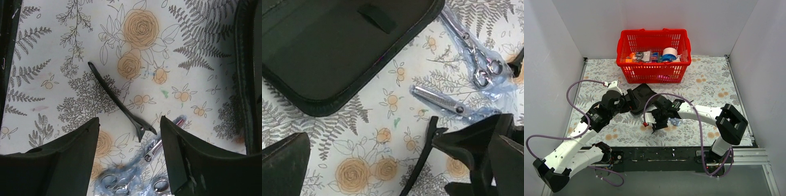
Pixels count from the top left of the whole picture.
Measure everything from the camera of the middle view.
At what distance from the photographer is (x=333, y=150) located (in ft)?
1.11

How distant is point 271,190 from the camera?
0.357 feet

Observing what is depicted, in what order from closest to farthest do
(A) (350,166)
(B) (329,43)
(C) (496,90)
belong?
(B) (329,43) → (A) (350,166) → (C) (496,90)

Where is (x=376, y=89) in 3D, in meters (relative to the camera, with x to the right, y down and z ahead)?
(-0.019, -0.010, 0.366)

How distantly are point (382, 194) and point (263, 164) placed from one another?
27.6 centimetres

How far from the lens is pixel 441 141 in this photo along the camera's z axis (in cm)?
31.0

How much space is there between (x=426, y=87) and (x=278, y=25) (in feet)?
0.61

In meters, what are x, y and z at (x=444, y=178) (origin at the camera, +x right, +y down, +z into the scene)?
(0.068, 0.105, 0.401)

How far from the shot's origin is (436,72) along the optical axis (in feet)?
1.32

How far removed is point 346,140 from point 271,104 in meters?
0.09

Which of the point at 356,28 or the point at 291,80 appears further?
the point at 356,28

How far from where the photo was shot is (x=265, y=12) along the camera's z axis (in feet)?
1.02

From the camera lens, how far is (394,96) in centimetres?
37.5

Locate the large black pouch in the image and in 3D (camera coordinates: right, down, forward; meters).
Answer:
(305, 1), at (-0.091, -0.100, 0.329)

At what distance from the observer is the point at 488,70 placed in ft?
1.43

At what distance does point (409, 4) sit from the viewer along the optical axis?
35.1 cm

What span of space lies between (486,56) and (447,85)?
0.08 metres

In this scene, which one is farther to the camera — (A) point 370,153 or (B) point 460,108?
(B) point 460,108
